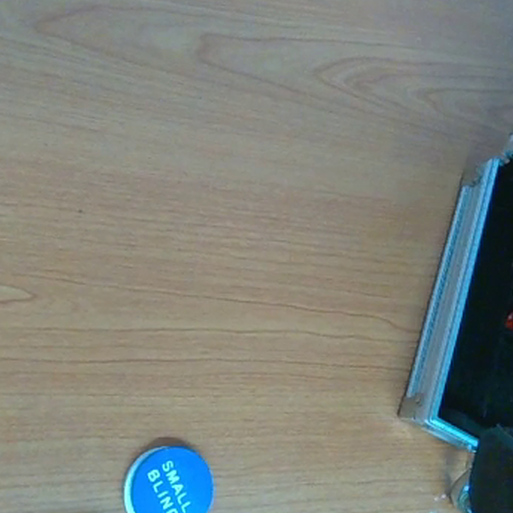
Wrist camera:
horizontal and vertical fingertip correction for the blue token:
left by 1.9 cm, down by 17.7 cm
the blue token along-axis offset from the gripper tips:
16.3 cm
